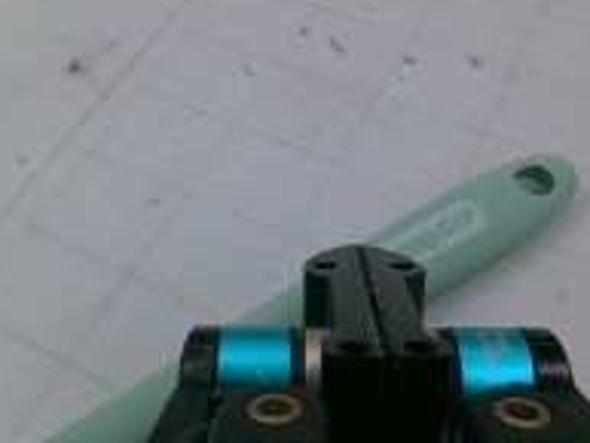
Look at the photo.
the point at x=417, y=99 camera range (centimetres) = 14.5
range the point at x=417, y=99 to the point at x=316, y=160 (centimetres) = 2.7
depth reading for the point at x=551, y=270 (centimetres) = 12.0
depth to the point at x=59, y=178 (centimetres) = 13.8
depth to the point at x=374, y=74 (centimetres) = 15.0
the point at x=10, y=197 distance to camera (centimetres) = 13.6
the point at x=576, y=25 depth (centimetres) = 15.5
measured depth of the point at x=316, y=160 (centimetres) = 13.7
